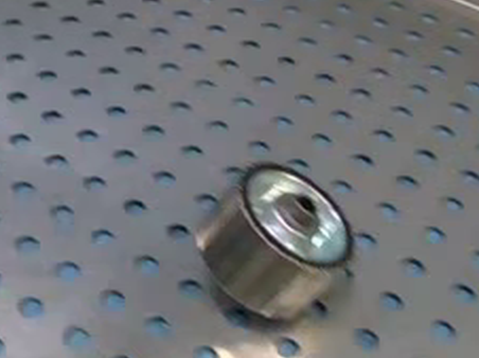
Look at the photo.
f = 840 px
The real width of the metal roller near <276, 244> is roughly 0.03 m.
